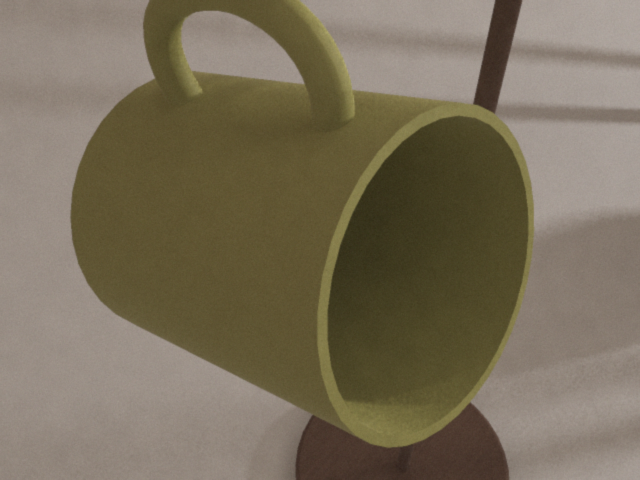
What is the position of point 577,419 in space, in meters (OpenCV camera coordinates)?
(0.201, 0.140, 0.636)

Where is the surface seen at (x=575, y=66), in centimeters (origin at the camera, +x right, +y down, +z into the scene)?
(28.5, -19.3, 91.0)

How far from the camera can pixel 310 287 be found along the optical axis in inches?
6.70

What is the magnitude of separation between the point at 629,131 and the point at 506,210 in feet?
2.234

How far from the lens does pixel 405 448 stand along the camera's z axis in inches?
22.11

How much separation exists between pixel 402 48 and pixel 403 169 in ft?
2.323

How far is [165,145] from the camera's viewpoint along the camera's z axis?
0.702 feet

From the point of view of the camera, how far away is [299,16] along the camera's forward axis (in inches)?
6.81

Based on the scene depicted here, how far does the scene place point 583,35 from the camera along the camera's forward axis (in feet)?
3.102

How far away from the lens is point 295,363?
0.590 ft

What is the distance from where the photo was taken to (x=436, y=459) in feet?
1.964

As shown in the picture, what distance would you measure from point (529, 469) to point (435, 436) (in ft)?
0.244

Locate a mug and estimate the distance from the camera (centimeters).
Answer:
(268, 211), 18.1 centimeters

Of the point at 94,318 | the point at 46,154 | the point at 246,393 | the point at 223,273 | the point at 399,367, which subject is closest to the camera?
the point at 223,273

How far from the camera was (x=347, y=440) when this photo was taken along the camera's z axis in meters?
0.607

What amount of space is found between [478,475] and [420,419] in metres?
0.408

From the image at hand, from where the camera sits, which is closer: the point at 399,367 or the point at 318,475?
the point at 399,367

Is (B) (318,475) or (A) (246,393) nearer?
(B) (318,475)
